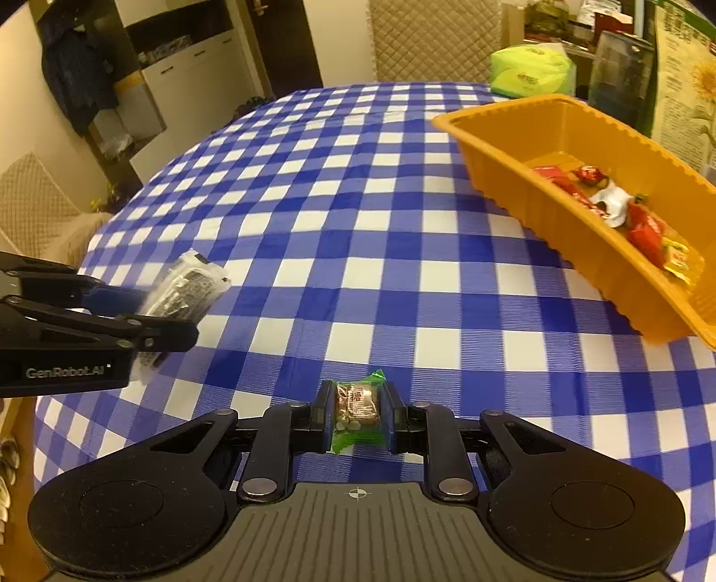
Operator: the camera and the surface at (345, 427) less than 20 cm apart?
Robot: yep
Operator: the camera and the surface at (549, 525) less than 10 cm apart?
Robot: yep
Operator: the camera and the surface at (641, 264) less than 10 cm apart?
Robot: nope
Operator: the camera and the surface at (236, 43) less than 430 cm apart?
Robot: yep
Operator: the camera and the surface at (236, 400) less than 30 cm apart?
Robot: yep
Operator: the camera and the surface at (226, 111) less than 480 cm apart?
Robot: yep
